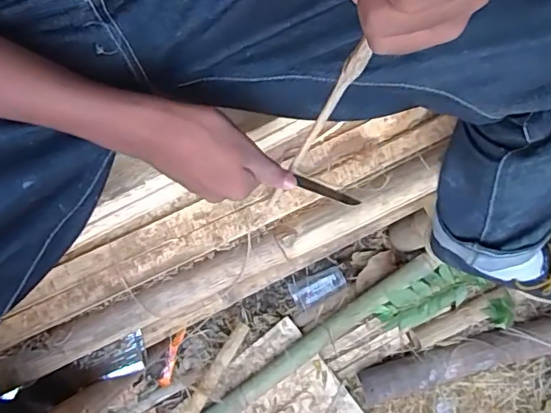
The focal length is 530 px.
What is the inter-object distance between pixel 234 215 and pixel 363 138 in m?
0.174

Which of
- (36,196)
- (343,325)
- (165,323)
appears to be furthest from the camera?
(343,325)

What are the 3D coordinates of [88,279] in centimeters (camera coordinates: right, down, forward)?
(-20.1, 7.9, 56.8)

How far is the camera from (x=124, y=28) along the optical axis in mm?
398

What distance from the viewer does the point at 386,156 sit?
0.613 meters

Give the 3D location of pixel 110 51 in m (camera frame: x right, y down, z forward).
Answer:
(-0.125, -0.118, 0.399)

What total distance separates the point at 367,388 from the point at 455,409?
0.739 ft

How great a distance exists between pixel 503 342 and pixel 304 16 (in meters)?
1.084

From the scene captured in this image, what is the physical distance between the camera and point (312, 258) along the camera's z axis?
87.4 centimetres

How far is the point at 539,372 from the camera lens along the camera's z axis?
1.279 meters

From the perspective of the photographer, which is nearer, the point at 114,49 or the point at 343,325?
the point at 114,49

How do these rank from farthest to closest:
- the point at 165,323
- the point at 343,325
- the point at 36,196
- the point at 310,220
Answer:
the point at 343,325 → the point at 165,323 → the point at 310,220 → the point at 36,196

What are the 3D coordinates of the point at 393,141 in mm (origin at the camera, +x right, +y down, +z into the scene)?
(138, -76, 617)

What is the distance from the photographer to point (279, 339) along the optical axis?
125.3 cm

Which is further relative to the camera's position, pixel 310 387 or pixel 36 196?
pixel 310 387

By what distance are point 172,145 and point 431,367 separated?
102.3 centimetres

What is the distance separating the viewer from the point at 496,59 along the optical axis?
14.19 inches

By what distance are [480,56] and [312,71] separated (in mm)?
124

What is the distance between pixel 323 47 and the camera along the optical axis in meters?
0.402

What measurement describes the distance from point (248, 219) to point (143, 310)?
154 millimetres

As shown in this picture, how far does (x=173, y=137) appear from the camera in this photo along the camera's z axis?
0.386 meters

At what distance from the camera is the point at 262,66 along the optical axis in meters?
0.425

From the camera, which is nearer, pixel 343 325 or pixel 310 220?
pixel 310 220
